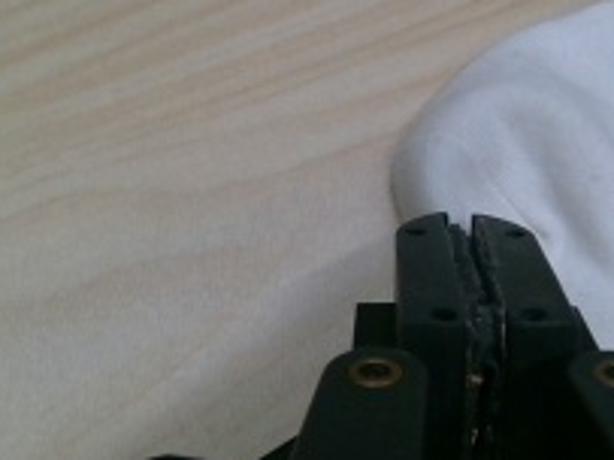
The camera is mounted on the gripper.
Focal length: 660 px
How far is the surface at [458, 198] away from the surface at [331, 249]? Tell me briefly.
Best guess: 2.5cm.
The surface at [530, 455] and the surface at [68, 74]: which one is nearer to the camera? Tell me briefly.
The nearer one is the surface at [530, 455].
How far does the surface at [98, 134] lie from the point of view of this shot? Tell me briefly.
It's about 12.9cm away.
How much distance lies between the surface at [225, 364] and the surface at [530, 455], point to point? Tell me briefly.
Somewhere around 5.4cm.
The surface at [68, 74] is how far from the surface at [158, 407]? Tell me briefly.
roughly 6.9cm
What's the range from the camera to the surface at [158, 407]? Tell me briefly.
10.6cm, roughly.
